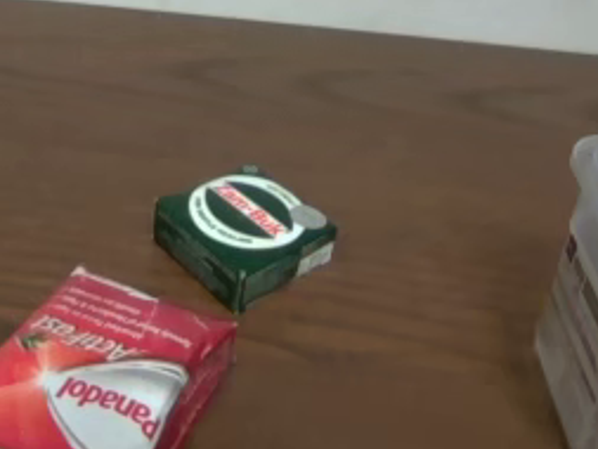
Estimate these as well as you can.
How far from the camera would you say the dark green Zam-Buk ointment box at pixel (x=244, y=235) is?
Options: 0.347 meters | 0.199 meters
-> 0.347 meters
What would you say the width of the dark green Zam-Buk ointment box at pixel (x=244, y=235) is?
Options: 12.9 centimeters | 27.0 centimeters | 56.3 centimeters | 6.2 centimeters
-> 6.2 centimeters
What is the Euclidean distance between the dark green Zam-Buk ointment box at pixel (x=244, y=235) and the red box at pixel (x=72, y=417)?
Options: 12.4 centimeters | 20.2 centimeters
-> 12.4 centimeters
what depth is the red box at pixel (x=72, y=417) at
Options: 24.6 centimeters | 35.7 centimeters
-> 24.6 centimeters
